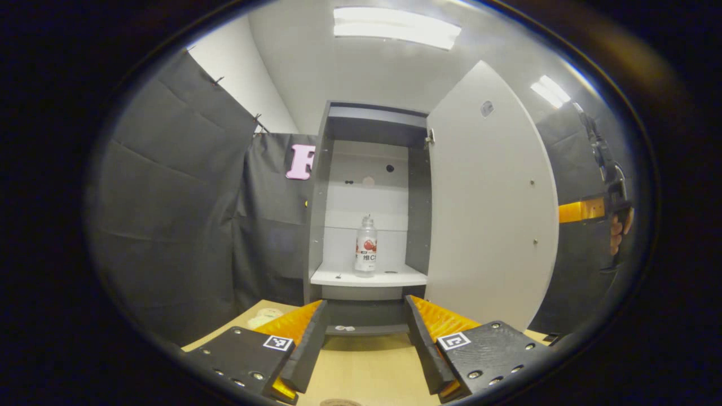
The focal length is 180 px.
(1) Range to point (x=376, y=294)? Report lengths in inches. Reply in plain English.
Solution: Roughly 27.6 in from the viewpoint.
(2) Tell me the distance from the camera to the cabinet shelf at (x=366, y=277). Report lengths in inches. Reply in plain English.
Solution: That's 21.2 in.
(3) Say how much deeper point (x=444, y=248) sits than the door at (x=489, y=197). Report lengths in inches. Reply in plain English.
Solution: Just about 5.8 in.
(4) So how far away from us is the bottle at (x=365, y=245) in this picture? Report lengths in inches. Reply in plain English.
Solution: Close to 21.4 in.
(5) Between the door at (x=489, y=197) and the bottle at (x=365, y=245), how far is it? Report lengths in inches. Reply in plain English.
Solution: Somewhere around 15.1 in.
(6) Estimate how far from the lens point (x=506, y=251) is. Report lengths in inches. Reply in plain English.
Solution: Looks like 8.6 in.
